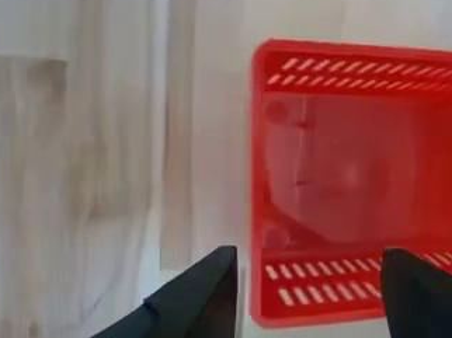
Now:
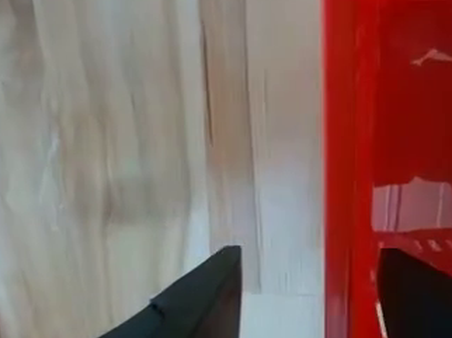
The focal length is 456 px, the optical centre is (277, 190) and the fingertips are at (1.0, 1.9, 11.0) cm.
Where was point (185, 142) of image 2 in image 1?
[151, 166]
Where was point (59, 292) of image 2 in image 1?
[45, 273]
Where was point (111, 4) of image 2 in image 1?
[115, 84]
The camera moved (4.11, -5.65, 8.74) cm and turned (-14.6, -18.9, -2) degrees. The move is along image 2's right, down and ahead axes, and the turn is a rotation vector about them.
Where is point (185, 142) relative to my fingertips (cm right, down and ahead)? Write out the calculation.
Match in image 1: (151, 166)
Lens distortion: small
Without the rotation = (151, 166) rotated by (14.6, 18.9, 2) degrees = (306, 45)
Parallax in x = 306 - 185 = 121 px
Pixels from centre = 306 - 277 = 29 px
Depth = (focal length * move right - pixels from centre * move ahead) / parallax = (456 * 4.11 - 29 * 8.74) / 121 = (1874.16 - 253.46) / 121 = 1620.7 / 121 = 13.4 cm
Right of the camera = (x - centre x) * depth / focal length = (185 - 277) * 13.4 / 456 = -2.7 cm
Down from the camera = (y - centre y) * depth / focal length = (142 - 190) * 13.4 / 456 = -1.4 cm
Offset = (right, down, depth) - fingertips = (-2.7, -1.4, 13.4) - (1.0, 1.9, 11.0) = (-3.7, -3.3, 2.4) cm
Between the fingers? no
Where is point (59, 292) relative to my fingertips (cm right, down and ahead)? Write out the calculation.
Match in image 1: (45, 273)
Lens distortion: small
Without the rotation = (45, 273) rotated by (14.6, 18.9, 2) degrees = (214, 148)
Parallax in x = 214 - 59 = 155 px
Pixels from centre = 214 - 277 = -63 px
Depth = (focal length * move right - pixels from centre * move ahead) / parallax = (456 * 4.11 - (-63) * 8.74) / 155 = (1874.16 - (-550.62)) / 155 = 2424.78 / 155 = 15.6 cm
Right of the camera = (x - centre x) * depth / focal length = (59 - 277) * 15.6 / 456 = -7.5 cm
Down from the camera = (y - centre y) * depth / focal length = (292 - 190) * 15.6 / 456 = 3.5 cm
Offset = (right, down, depth) - fingertips = (-7.5, 3.5, 15.6) - (1.0, 1.9, 11.0) = (-8.5, 1.6, 4.6) cm
Between the fingers? no
